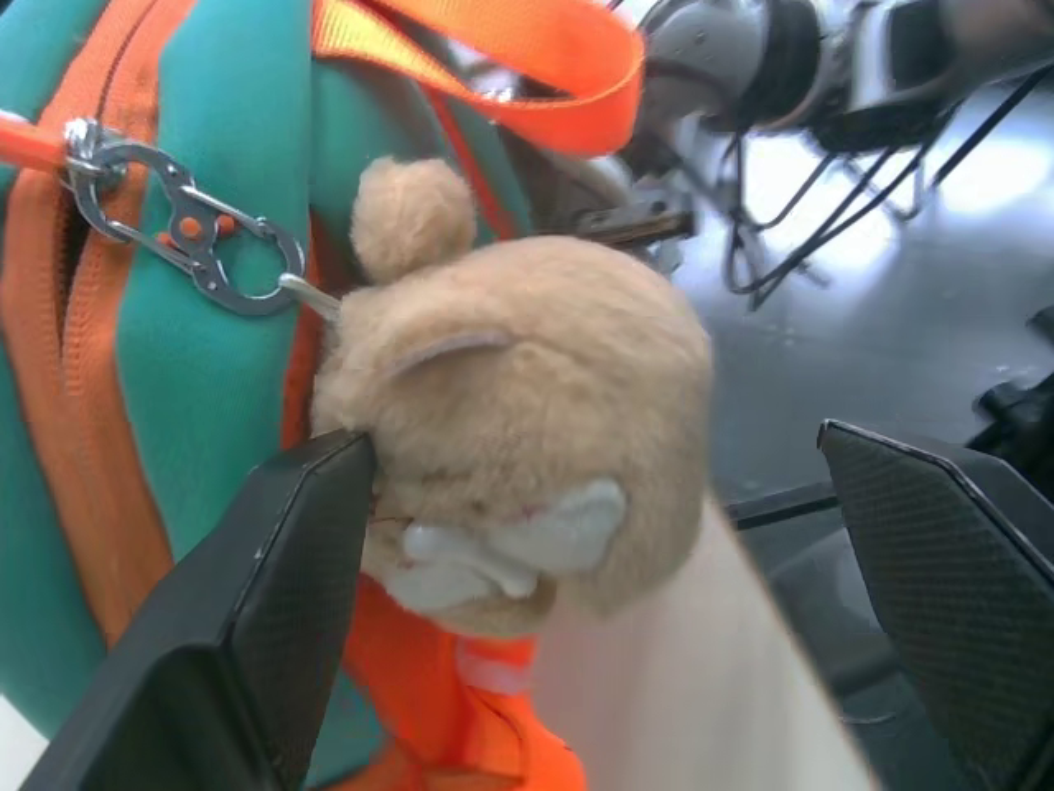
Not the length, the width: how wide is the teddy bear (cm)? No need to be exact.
~6 centimeters
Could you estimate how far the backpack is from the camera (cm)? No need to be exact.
~10 centimeters
